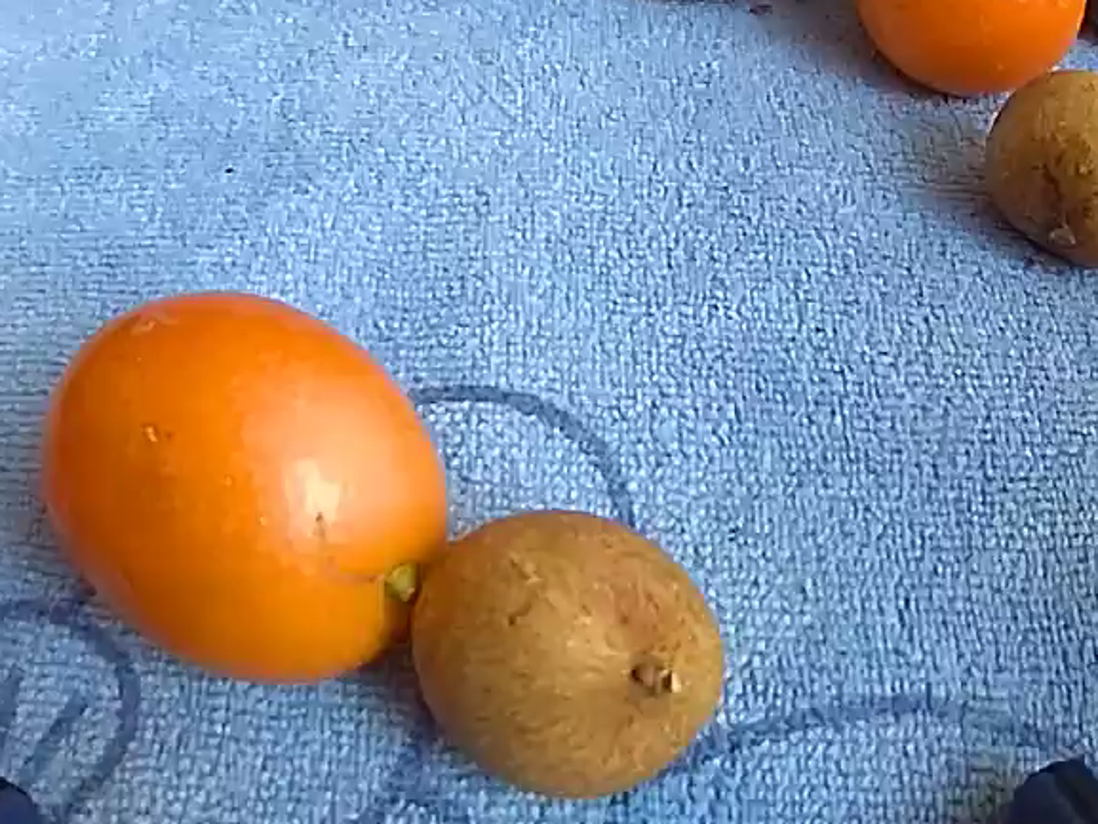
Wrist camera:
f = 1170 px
(1) Point to a smooth orange fruit.
Solution: 244,486
(2) Is a small brown fruit visible?
Solution: Yes.
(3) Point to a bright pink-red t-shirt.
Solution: No bright pink-red t-shirt in view.
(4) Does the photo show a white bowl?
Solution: No.
